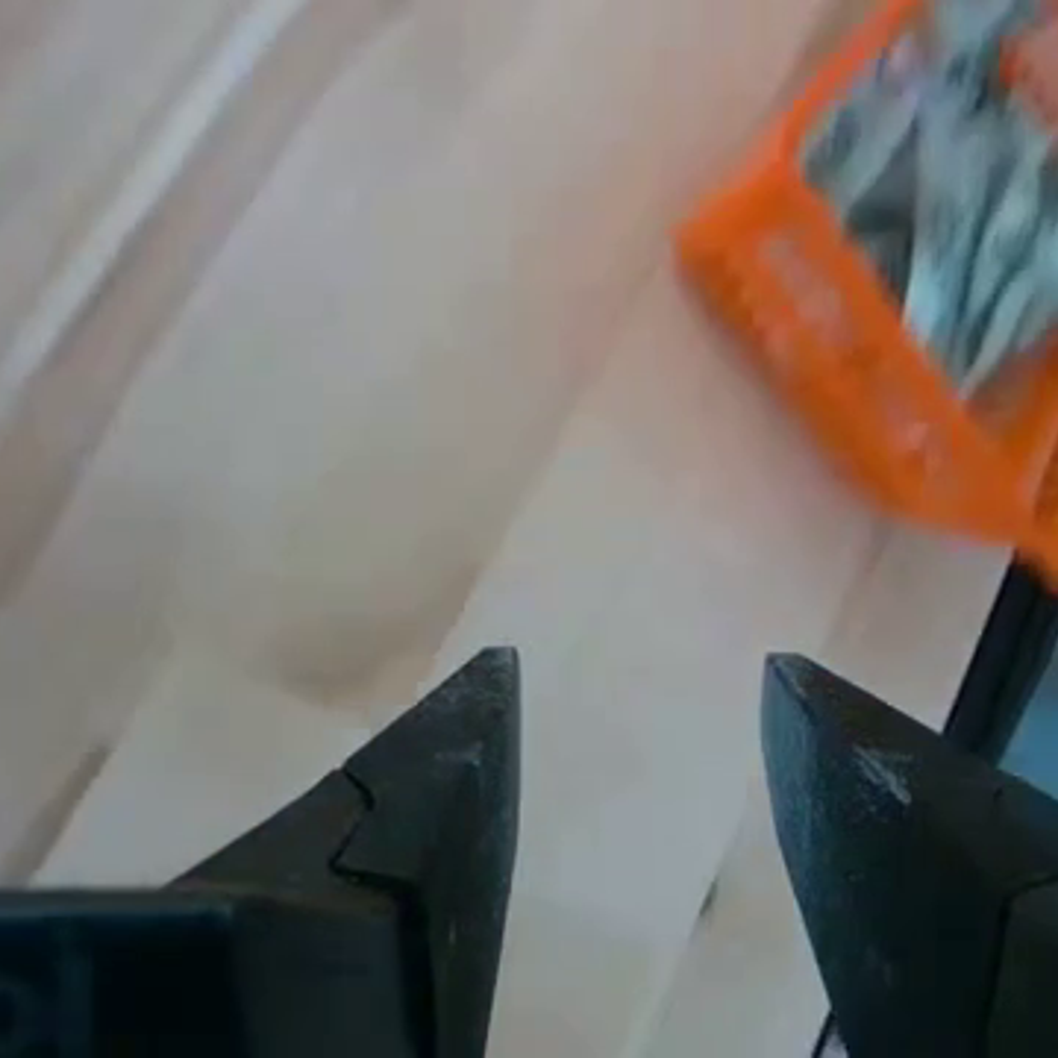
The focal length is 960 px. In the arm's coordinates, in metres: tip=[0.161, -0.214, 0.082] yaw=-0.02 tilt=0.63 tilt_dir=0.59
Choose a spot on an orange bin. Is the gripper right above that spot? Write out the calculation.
Orange bin: at (815, 310)
Spot straight below the gripper: (381, 635)
Error right in the image ~ 0.077 m
Error up in the image ~ 0.065 m
Image right, in the arm's axes = (cos(yaw), sin(yaw)) = (cos(-0.02), sin(-0.02)) = (1.000, -0.020)
Image up, in the arm's axes = (-sin(yaw), cos(yaw)) = (0.020, 1.000)
Move = error right * image right + error up * image up = 0.077 * (1.000, -0.020) + 0.065 * (0.020, 1.000) = (0.078, 0.063) m
New position = tip + move = (0.161, -0.214) + (0.078, 0.063) = (0.239, -0.151) m
Distance to move = sqrt(0.078**2 + 0.063**2) = 0.100 m
Lined up (within 0.02 m)? 0.100 >= 0.02, so no
